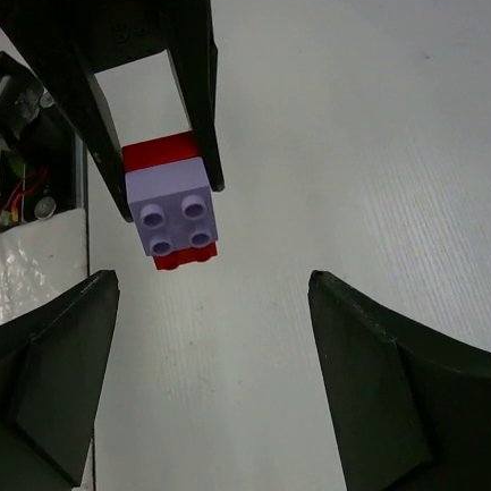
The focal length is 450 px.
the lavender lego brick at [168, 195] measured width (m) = 0.031
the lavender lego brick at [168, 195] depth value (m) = 0.167
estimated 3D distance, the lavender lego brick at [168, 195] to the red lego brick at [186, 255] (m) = 0.044
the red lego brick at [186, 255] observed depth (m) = 0.203
